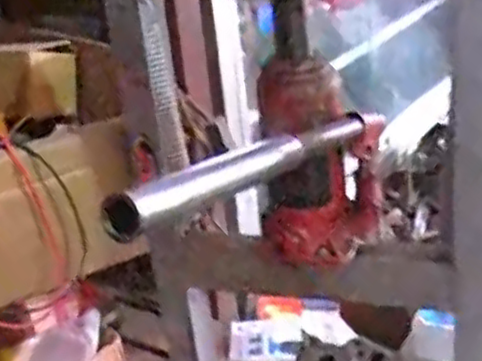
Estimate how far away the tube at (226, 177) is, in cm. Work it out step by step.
Endpoints: (108, 234), (376, 115)
Real size ≈ 19.5 cm
Apparent size = √((376 - 108)² + (234 - 115)²) = 293 px
Focal length ≈ 730 px
Distance = focal length · real size / apparent size = 730 · 19.5 / 293 = 48.6 cm
